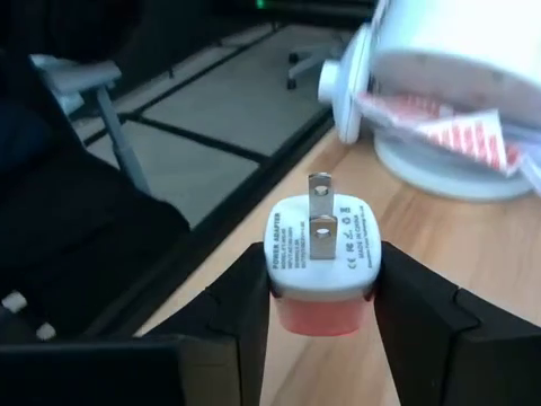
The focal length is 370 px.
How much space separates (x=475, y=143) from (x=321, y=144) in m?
0.105

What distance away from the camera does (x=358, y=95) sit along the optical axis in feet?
0.632

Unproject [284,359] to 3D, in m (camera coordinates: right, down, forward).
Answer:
(0.006, 0.060, 0.141)

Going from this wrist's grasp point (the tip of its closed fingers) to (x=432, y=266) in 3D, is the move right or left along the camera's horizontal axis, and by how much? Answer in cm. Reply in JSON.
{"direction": "right", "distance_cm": 5.6}

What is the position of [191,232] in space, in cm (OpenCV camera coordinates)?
(-4.1, 1.6, 19.5)

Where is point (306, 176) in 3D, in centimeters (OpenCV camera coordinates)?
(2.2, -1.6, 22.1)

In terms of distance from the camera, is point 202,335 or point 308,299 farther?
point 308,299

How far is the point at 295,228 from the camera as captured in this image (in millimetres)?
98

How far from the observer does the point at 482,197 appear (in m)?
0.183

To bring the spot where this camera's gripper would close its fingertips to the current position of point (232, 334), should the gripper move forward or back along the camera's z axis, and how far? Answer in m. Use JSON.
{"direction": "back", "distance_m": 0.046}

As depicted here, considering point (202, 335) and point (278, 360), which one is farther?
point (278, 360)

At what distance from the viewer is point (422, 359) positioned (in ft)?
0.229

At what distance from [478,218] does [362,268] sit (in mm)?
123

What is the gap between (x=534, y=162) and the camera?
16.2 centimetres

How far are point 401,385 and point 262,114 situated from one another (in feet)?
6.413

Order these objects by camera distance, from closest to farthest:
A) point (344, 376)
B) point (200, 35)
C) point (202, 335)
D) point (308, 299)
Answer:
point (202, 335) → point (308, 299) → point (344, 376) → point (200, 35)

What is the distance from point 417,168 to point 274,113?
5.974 feet

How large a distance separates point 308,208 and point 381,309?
0.033 meters

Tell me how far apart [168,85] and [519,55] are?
8.088 ft

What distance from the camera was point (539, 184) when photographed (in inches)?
6.36

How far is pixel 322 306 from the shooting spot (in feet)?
0.313

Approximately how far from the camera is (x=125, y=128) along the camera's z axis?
2002 mm

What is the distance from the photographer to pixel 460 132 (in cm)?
15.5

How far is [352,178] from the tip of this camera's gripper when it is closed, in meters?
0.114

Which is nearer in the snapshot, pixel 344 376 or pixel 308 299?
pixel 308 299

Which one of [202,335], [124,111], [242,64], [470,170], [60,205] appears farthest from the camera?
[242,64]

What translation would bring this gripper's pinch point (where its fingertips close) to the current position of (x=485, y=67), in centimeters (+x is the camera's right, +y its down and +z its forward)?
(6.3, -6.9, 2.4)
